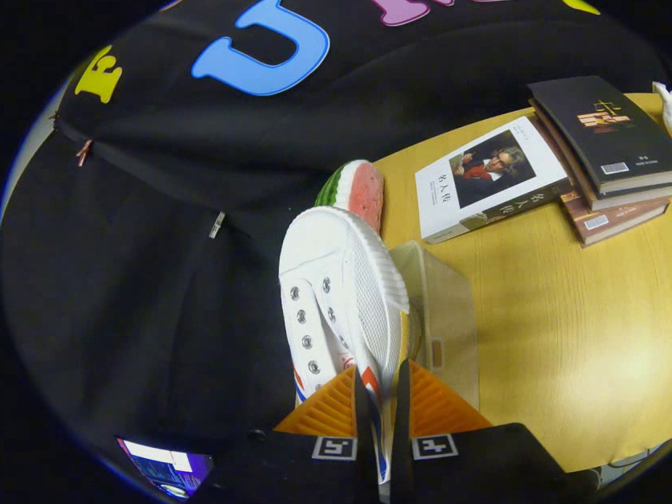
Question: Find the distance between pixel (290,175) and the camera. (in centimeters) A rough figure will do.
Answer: About 94 centimeters

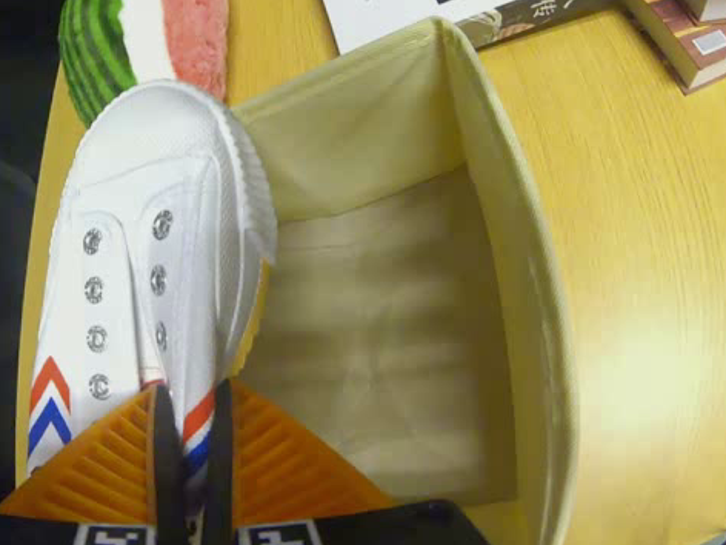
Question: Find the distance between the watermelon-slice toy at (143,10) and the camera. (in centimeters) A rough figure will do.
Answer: About 31 centimeters

